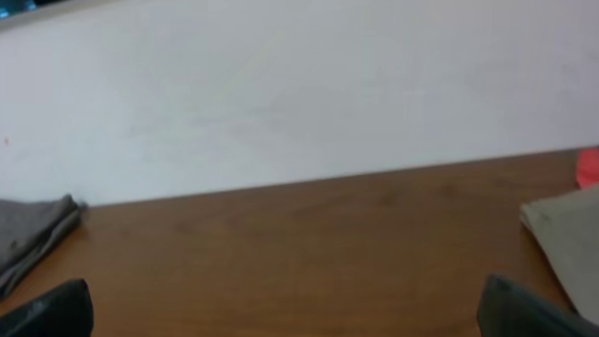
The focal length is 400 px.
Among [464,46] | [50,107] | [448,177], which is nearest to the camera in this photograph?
[464,46]

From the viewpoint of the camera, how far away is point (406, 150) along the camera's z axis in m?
0.64

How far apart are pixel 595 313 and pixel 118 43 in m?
0.67

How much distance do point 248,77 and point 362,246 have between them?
0.30 metres

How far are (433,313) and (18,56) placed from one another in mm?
727

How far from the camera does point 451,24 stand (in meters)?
0.55

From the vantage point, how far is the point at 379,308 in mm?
419

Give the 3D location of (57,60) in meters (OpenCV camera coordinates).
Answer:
(-0.399, -0.179, 0.628)

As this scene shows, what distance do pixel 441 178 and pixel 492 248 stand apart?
0.555ft

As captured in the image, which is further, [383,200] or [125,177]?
[125,177]

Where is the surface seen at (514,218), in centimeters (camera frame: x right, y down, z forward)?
(26.7, 6.2, 50.0)

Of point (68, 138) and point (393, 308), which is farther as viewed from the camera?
point (68, 138)

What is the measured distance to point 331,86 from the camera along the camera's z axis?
23.57 inches

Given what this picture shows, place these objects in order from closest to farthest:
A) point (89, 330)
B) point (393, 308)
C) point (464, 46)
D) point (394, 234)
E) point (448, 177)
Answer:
point (89, 330)
point (393, 308)
point (394, 234)
point (464, 46)
point (448, 177)

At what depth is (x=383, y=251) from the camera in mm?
494

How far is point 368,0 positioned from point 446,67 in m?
0.15

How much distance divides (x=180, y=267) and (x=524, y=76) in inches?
21.89

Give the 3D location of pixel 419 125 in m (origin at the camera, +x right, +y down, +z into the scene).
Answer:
(0.185, -0.066, 0.617)

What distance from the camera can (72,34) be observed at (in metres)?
0.60

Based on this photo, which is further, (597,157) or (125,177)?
(125,177)

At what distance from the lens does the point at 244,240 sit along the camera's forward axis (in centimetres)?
56.9

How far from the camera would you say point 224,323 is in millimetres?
439

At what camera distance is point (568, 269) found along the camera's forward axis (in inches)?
15.12
